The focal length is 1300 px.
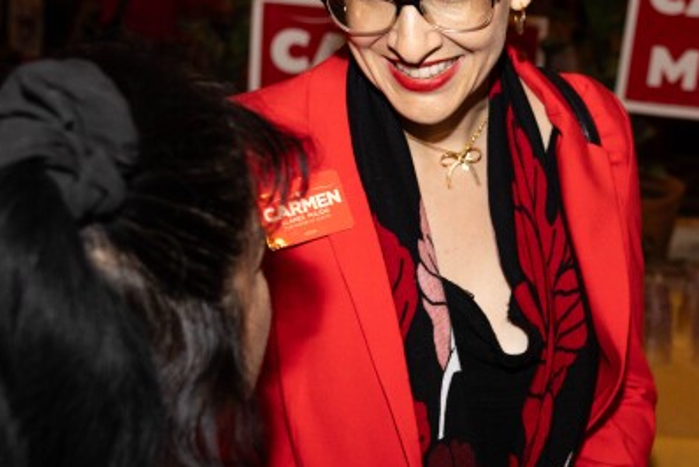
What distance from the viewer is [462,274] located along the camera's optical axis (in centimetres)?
168

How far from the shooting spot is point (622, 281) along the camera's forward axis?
5.67 ft

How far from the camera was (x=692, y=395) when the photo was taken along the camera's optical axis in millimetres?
2668

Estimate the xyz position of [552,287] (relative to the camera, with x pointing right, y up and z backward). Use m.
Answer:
(0.27, -0.07, -1.72)

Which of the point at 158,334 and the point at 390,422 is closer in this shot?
the point at 158,334

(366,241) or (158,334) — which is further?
(366,241)

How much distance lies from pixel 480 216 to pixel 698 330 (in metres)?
1.29

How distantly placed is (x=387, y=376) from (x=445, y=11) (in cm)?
44

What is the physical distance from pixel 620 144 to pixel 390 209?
0.39 metres

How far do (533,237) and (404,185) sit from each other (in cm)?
20

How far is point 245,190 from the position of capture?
100 centimetres

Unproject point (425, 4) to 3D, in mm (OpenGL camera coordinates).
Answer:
(90, 271, -1538)

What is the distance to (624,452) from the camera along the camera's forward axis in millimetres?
1740

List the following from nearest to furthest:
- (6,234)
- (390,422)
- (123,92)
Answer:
(6,234) < (123,92) < (390,422)

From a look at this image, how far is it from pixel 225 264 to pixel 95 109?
0.17 meters

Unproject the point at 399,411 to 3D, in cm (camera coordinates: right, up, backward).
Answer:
(6, -21, -154)

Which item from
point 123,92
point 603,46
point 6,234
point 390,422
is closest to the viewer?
point 6,234

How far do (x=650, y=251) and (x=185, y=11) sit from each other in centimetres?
267

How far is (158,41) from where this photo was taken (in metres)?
1.16

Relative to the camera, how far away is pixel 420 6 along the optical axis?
1.53 m

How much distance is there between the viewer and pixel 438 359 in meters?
1.61

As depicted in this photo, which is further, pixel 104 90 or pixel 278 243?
pixel 278 243

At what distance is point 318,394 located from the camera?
5.10 ft
